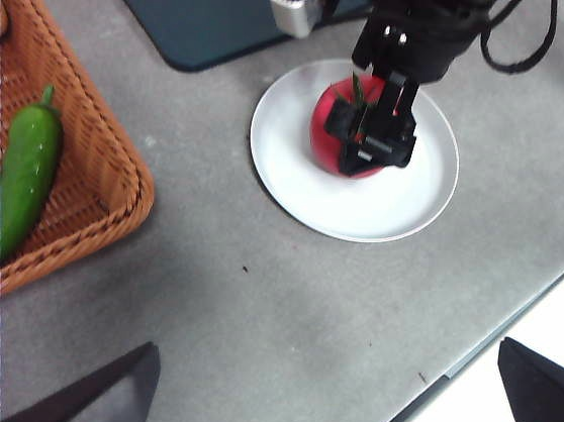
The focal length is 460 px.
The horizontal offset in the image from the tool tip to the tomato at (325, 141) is 0.2 in left.
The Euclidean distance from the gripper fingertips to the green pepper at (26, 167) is 11.6 in.
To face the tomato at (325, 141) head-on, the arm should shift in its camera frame up.
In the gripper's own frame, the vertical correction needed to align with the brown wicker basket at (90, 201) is 0.8 in down.
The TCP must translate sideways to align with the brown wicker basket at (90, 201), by 7.1 in left.
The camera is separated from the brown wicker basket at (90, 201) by 13.6 in.
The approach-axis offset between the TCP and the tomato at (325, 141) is 10.5 in.
